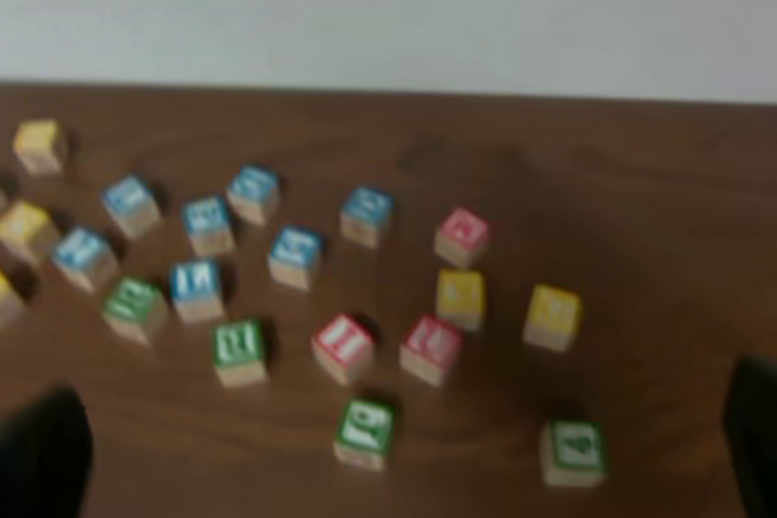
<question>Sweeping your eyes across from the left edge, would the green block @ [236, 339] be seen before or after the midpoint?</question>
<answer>before</answer>
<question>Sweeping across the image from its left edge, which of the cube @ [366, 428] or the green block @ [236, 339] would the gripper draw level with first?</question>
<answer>the green block</answer>
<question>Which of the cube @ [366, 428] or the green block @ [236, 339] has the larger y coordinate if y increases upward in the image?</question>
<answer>the green block</answer>
